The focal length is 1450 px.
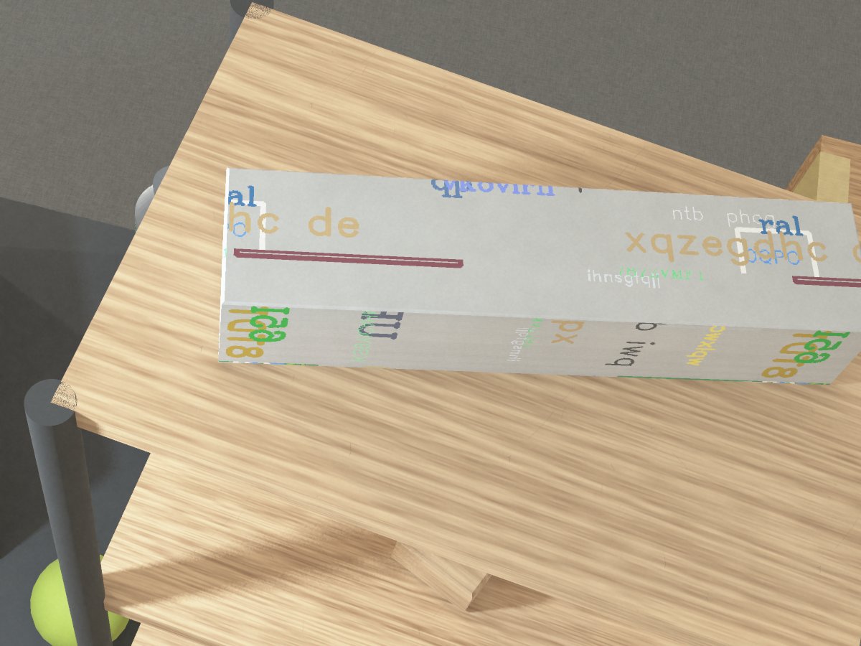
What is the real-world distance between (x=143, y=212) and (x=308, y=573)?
1.588 ft

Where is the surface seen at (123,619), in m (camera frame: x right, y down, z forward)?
(-0.204, 0.197, 0.961)

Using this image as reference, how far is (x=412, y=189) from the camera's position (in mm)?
445

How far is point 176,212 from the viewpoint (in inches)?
18.66

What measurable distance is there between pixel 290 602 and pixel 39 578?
0.402 m

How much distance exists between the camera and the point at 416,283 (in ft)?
1.410

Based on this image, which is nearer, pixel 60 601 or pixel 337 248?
pixel 337 248

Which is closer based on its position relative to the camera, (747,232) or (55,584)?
(747,232)

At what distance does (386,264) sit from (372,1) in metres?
1.962

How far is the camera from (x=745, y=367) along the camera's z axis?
18.37 inches

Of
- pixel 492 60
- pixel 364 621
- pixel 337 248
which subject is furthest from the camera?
pixel 492 60

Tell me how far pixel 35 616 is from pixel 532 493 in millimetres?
598

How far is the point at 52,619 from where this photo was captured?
941 millimetres

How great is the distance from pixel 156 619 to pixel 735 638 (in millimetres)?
269

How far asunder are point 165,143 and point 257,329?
1762 mm

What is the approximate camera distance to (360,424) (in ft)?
1.471

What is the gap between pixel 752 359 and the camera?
1.514ft

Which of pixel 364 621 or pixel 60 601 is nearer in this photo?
pixel 364 621

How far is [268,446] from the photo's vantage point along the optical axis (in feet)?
1.445

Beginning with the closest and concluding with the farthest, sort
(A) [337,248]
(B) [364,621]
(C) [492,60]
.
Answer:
(A) [337,248] → (B) [364,621] → (C) [492,60]

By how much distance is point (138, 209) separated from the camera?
3.436 feet

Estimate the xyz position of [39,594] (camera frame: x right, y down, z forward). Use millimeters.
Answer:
(-256, 178, 948)

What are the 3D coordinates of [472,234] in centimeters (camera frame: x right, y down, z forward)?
(1.3, -2.7, 44.1)
